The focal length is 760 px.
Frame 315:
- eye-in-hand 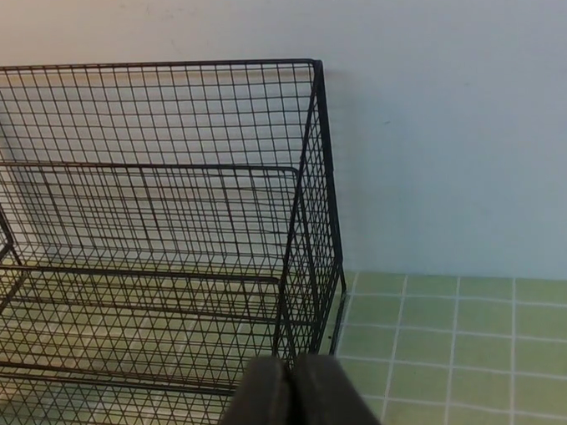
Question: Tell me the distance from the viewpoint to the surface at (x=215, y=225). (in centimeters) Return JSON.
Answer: {"estimate_cm": 74.8}

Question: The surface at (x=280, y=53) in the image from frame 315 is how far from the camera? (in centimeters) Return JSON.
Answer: {"estimate_cm": 61.8}

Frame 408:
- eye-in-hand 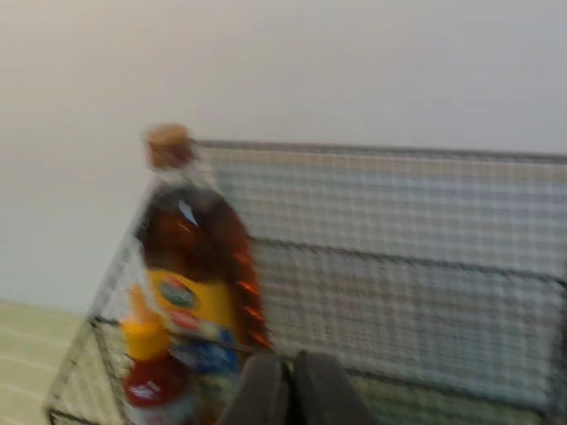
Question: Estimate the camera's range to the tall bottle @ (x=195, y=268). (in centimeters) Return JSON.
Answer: {"estimate_cm": 53.0}

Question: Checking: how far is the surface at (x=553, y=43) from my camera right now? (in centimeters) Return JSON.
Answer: {"estimate_cm": 52.8}

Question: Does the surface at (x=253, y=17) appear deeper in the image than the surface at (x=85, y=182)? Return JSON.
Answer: {"estimate": false}

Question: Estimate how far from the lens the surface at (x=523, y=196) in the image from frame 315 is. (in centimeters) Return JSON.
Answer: {"estimate_cm": 64.8}

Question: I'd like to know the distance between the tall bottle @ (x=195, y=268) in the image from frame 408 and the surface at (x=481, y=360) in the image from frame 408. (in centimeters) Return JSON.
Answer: {"estimate_cm": 29.2}

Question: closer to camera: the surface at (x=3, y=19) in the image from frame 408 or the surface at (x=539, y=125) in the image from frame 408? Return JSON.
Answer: {"estimate": "surface at (x=539, y=125) in the image from frame 408"}

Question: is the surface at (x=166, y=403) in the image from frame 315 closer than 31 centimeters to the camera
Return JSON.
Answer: {"estimate": false}

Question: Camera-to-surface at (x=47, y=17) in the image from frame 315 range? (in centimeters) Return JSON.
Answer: {"estimate_cm": 64.9}

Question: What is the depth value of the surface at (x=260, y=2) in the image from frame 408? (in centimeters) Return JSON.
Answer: {"estimate_cm": 61.9}

